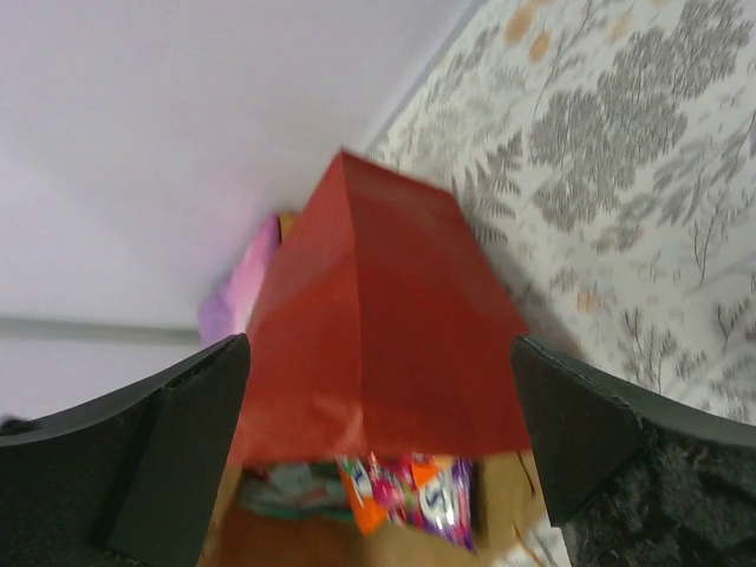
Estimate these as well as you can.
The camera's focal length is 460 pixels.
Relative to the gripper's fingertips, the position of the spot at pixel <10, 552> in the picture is lower.
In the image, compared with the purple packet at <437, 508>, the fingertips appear higher.
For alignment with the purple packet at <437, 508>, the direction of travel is right.
